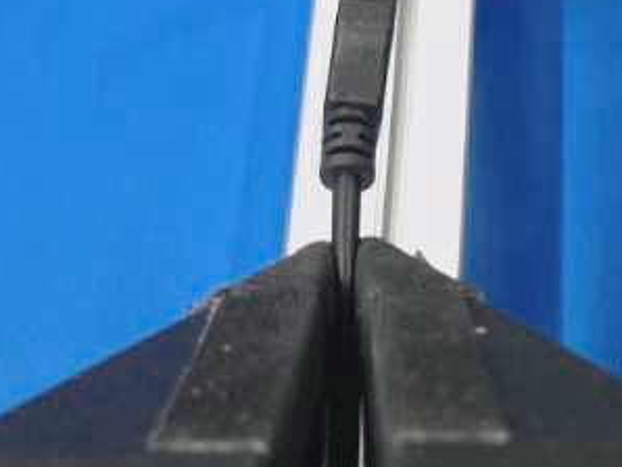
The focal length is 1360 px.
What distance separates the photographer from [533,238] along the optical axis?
0.247 metres

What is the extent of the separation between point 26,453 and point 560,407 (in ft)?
0.128

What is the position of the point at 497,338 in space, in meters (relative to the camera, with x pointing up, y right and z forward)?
(-0.009, 0.016, 0.117)

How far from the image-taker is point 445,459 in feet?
0.308

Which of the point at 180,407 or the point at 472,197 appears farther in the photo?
the point at 472,197

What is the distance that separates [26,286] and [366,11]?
10.9 cm

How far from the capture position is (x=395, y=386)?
4.28 inches

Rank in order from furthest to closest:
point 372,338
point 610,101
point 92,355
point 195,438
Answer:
point 610,101 → point 92,355 → point 372,338 → point 195,438

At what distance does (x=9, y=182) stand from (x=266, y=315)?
0.444 feet

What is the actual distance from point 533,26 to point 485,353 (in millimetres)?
165

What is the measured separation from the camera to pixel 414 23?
239mm

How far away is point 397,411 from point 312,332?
23mm

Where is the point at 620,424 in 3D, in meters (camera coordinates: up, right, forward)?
(-0.014, 0.022, 0.098)

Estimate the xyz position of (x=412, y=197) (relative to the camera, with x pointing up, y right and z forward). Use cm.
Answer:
(0.6, 1.7, 22.3)

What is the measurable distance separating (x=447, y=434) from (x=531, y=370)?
0.014m

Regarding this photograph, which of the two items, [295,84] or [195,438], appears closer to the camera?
[195,438]

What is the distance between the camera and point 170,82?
0.262 meters

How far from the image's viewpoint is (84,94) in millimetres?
260

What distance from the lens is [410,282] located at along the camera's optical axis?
0.136 metres

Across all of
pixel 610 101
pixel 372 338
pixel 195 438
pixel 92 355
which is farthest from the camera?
pixel 610 101

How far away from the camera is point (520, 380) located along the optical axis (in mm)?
107

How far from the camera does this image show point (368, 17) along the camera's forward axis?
6.08 inches

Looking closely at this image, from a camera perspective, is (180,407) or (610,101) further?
(610,101)
